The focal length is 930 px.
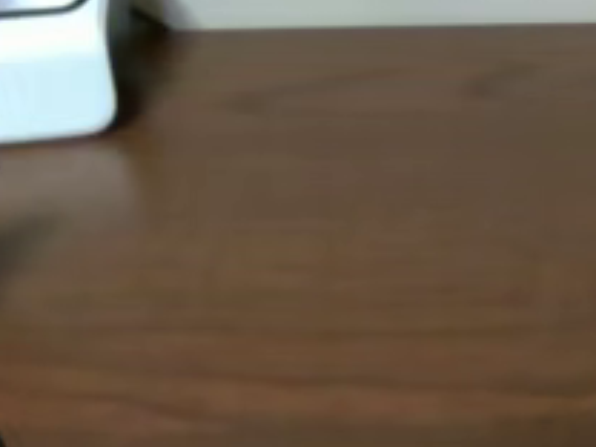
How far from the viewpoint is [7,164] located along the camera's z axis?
0.511 metres

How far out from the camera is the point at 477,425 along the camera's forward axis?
31.8cm

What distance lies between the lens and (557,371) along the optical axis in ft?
1.094

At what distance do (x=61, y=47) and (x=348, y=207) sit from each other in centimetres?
17.0

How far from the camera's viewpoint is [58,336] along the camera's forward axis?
1.284 ft

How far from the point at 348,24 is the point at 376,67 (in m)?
0.062

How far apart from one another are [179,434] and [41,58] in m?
0.238

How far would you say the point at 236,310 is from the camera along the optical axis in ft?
1.276

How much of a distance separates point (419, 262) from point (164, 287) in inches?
4.20

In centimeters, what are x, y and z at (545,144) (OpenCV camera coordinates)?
(12.8, -4.0, 46.5)

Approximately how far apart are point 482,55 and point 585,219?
183mm

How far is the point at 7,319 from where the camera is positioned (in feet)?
1.329

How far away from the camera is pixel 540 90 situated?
0.513m

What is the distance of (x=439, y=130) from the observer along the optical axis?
489 millimetres

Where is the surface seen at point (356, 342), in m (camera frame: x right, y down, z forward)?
(0.024, 0.045, 0.362)

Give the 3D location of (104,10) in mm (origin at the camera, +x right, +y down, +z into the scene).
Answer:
(-97, -112, 505)

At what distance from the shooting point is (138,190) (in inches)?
18.74

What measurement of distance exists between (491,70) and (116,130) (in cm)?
21.5
